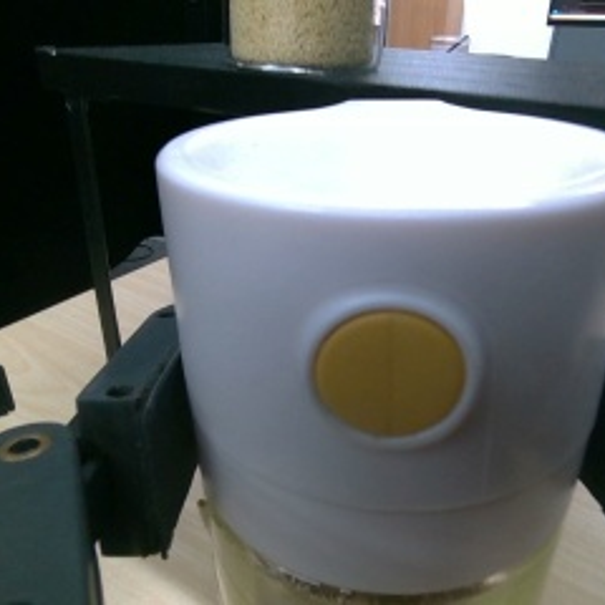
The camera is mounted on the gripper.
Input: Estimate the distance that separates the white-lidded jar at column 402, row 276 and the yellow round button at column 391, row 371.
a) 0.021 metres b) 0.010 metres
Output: b) 0.010 metres
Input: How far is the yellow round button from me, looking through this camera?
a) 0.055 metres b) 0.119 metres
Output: a) 0.055 metres
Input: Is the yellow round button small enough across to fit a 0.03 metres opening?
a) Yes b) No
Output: a) Yes
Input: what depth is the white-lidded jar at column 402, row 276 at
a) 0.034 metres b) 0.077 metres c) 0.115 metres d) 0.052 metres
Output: d) 0.052 metres
